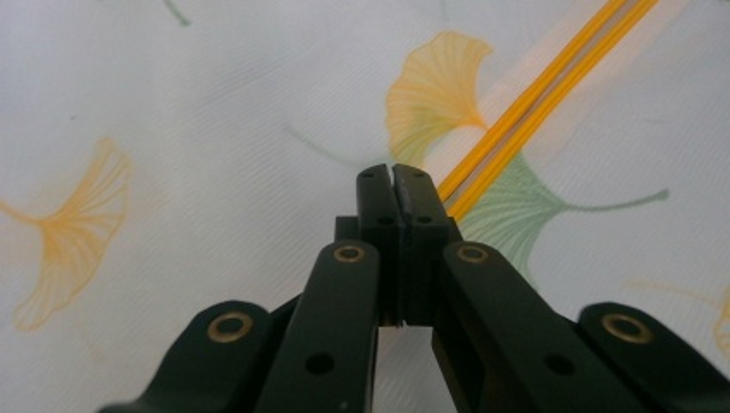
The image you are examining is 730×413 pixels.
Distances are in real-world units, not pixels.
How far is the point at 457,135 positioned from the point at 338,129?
39 millimetres

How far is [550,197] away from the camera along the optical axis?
11.6 centimetres

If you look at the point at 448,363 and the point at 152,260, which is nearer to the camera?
the point at 448,363

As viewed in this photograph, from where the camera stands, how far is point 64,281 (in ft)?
0.364

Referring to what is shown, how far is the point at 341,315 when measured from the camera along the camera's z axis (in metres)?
0.058

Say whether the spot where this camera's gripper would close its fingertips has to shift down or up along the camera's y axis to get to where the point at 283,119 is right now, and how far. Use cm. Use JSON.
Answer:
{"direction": "up", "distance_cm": 3.1}

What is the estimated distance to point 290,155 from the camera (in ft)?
0.400

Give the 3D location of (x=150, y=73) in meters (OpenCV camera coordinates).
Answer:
(-0.076, -0.047, 0.132)

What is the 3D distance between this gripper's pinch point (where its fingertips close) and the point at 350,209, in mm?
15

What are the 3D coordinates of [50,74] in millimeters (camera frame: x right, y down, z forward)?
(-112, -47, 132)

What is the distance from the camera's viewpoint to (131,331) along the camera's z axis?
4.21 inches

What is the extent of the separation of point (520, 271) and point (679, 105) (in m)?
0.083

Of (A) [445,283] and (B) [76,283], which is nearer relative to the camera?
(A) [445,283]

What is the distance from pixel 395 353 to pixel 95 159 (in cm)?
11.4

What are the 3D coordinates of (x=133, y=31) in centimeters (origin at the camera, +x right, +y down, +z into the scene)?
(-8.5, -6.5, 13.7)

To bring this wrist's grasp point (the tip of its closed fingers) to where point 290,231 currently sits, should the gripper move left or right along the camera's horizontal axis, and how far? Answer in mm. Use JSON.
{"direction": "left", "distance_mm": 33}

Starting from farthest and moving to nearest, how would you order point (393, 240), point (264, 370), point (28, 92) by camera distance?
point (28, 92), point (393, 240), point (264, 370)

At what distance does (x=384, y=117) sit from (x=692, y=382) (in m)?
0.099

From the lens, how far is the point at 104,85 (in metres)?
0.130

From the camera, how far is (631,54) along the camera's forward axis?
132 millimetres

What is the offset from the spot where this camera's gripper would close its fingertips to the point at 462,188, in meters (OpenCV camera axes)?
(0.021, -0.008, 0.006)

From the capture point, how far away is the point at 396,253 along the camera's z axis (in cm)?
8.1

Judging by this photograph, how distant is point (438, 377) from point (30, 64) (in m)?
0.173

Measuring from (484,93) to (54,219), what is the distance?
14.5cm

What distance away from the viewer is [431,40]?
134 mm

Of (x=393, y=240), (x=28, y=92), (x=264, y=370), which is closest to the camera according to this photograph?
(x=264, y=370)

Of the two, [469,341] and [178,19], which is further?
[178,19]
